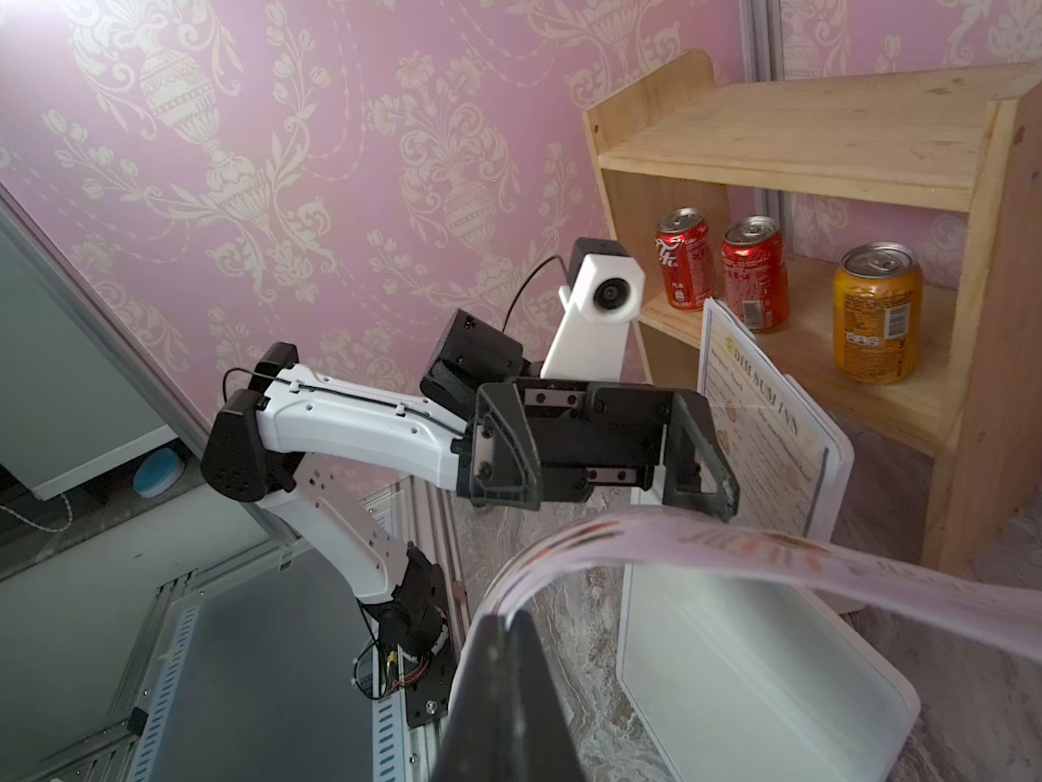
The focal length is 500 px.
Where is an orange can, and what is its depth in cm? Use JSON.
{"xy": [878, 277], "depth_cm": 42.6}
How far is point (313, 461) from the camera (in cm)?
52.1
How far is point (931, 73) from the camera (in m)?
0.451
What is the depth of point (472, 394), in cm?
38.5
